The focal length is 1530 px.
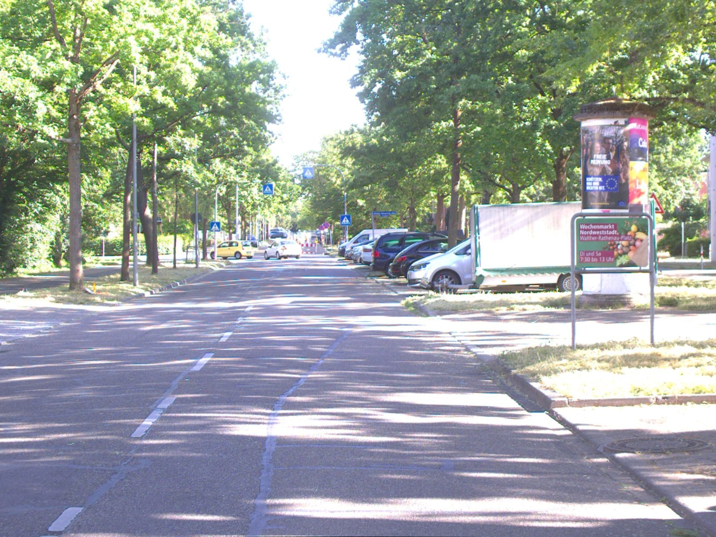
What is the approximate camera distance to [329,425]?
41.6ft

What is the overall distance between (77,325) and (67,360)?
890cm

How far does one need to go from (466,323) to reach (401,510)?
1867cm

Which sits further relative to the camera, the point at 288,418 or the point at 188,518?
the point at 288,418

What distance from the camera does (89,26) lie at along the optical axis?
4310 centimetres

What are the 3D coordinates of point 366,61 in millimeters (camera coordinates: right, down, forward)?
(288, -6590, 49263)

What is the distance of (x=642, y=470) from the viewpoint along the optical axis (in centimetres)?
1057

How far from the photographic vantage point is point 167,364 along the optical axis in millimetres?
19108

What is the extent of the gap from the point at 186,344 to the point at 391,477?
13042 mm

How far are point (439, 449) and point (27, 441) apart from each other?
3228mm

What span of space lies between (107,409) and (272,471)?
4.15m

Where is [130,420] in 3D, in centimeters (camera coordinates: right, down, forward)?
(-195, 130, 1312)

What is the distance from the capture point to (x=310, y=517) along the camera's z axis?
864 cm

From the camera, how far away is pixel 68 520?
8.51 meters

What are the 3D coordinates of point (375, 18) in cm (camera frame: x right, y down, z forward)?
(55, -772, 4752)

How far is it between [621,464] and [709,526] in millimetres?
2595

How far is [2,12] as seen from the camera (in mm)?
41197

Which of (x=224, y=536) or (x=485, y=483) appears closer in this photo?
(x=224, y=536)

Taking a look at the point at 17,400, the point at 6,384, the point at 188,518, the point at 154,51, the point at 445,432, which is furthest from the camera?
the point at 154,51

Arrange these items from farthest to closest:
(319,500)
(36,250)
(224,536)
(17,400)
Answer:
(36,250)
(17,400)
(319,500)
(224,536)

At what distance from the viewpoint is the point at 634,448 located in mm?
11506

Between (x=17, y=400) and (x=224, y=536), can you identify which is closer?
(x=224, y=536)

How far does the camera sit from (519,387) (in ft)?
54.5
